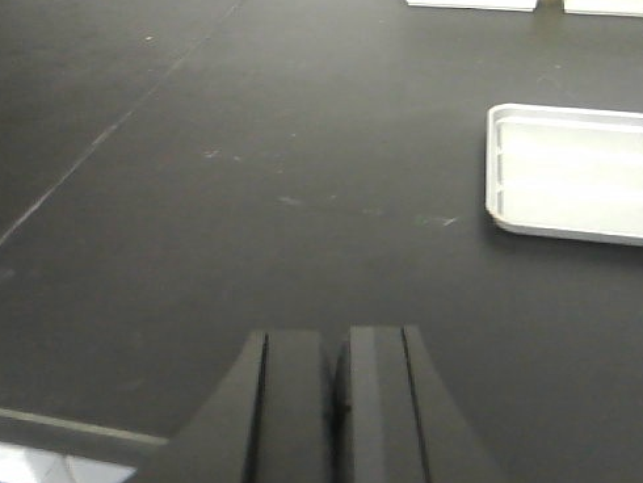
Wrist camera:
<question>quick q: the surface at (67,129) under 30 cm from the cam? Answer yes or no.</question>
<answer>no</answer>
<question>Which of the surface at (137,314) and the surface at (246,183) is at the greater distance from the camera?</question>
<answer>the surface at (246,183)</answer>
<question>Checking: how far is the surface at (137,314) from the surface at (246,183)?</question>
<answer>12.1 cm</answer>
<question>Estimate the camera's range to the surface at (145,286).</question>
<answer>33.1 cm</answer>
